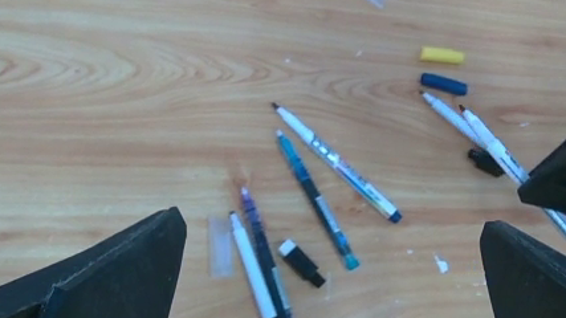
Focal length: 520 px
**Question:** Is the shorter white pen seen at (240, 236)'s center x pixel coordinate less than the dark blue pen cap seen at (435, 81)'s?
**Answer:** yes

**Question:** In a list sorted by increasing x-coordinate, would an object exactly at the image centre come before or after the dark blue pen cap seen at (435, 81)?
**Answer:** before

